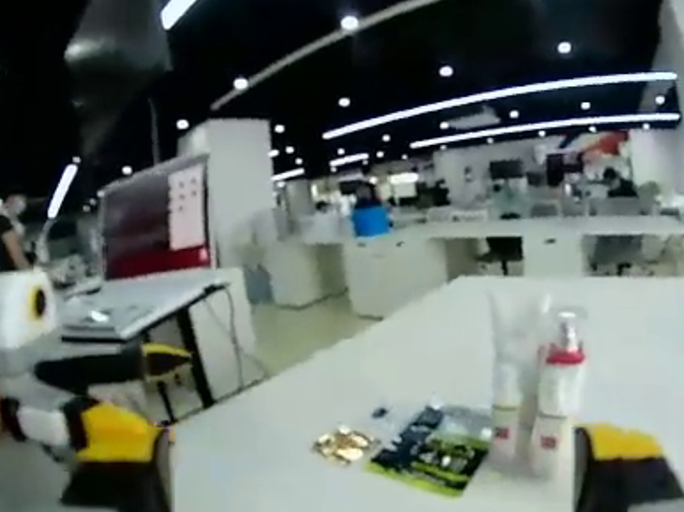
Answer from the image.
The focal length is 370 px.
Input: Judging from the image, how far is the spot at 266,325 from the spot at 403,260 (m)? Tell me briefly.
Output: The distance from the spot at 266,325 to the spot at 403,260 is 1.538 metres.
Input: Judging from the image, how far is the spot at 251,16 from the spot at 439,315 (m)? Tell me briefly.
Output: The distance from the spot at 251,16 to the spot at 439,315 is 3.169 metres.
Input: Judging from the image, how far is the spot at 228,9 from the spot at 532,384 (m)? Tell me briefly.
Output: The distance from the spot at 228,9 to the spot at 532,384 is 3.438 metres.
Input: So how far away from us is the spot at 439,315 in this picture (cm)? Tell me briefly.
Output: In this image, the depth of the spot at 439,315 is roughly 85.7 centimetres.
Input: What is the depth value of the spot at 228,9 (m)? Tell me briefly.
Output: The spot at 228,9 has a depth from the camera of 2.589 metres.
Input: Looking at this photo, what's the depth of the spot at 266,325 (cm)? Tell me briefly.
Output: The camera is separated from the spot at 266,325 by 358.9 centimetres.
